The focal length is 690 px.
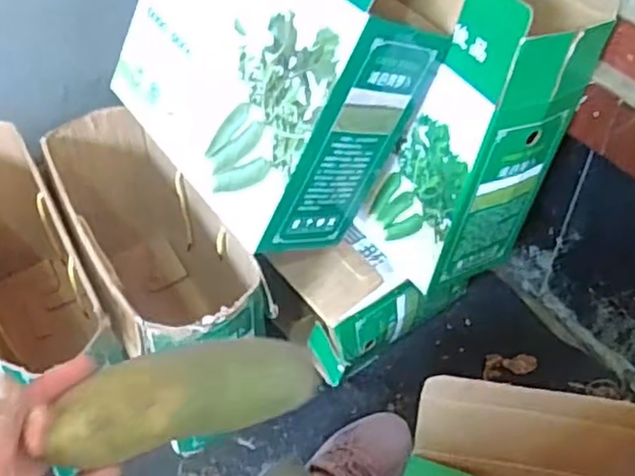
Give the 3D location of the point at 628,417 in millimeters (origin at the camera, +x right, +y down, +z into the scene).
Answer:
(185, 107, 423)

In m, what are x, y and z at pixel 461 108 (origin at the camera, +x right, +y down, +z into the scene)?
(0.141, -0.127, 0.690)

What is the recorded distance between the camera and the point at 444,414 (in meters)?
0.450

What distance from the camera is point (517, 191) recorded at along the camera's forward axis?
2.508 feet

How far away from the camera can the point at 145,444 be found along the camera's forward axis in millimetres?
369

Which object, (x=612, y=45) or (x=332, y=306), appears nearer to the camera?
(x=612, y=45)

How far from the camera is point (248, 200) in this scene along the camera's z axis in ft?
2.343

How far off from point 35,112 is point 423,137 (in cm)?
69.6

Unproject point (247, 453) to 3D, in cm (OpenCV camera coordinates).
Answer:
(-8.6, 26.6, 84.7)

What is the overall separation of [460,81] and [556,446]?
36.8 centimetres

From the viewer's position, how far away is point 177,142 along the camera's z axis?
2.587 ft

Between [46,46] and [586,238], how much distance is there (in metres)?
0.841

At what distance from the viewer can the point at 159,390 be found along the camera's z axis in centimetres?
37.1

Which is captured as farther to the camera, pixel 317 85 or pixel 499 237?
pixel 499 237

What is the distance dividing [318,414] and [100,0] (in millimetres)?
712

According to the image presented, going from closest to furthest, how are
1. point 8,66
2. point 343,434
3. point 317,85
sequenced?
point 317,85 → point 343,434 → point 8,66

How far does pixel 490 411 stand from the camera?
442 mm

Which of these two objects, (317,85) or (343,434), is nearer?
(317,85)

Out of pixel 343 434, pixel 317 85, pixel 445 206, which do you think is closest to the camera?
pixel 317 85

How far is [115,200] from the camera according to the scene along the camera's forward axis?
98.9 centimetres

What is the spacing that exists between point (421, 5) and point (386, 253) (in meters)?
0.303

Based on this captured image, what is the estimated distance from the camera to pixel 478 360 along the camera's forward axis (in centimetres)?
97.4

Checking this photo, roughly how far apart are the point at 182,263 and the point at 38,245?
8.27 inches
